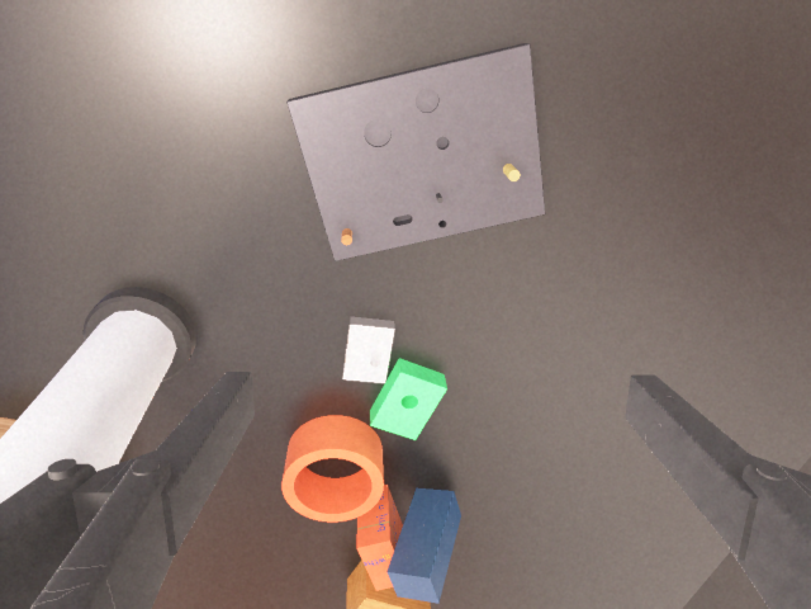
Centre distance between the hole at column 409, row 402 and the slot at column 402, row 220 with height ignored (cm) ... 17.9
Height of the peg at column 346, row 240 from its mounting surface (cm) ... 1.5
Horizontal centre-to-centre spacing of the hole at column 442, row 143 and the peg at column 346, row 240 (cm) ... 10.4
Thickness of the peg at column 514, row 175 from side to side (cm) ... 0.9
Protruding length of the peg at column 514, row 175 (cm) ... 1.9
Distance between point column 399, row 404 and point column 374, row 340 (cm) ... 7.1
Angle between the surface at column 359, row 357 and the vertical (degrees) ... 90
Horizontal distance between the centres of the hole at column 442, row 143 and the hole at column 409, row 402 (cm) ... 24.1
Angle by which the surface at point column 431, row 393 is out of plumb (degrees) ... 90
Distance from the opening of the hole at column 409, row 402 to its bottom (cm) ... 1.5
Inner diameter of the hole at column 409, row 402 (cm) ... 1.7
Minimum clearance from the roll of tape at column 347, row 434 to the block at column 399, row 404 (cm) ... 1.7
